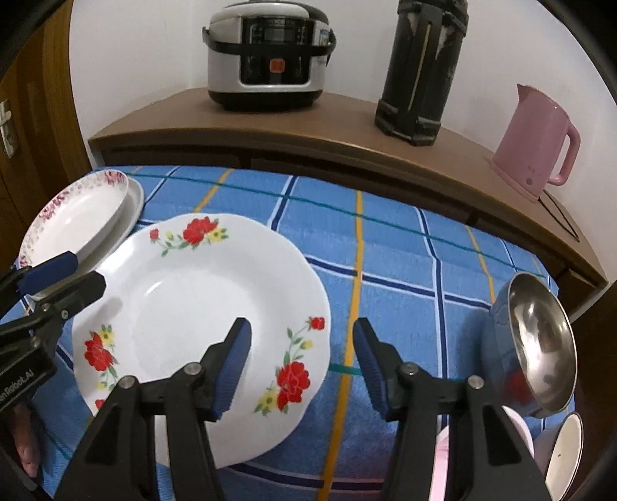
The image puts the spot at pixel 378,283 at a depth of 186 mm.
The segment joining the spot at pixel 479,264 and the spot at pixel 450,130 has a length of 511 mm.
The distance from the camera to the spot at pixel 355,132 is 292 mm.
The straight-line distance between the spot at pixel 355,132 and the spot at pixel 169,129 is 276 mm.
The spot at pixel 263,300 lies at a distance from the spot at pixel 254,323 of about 17 mm.
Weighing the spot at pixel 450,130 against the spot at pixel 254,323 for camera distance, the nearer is the spot at pixel 254,323.
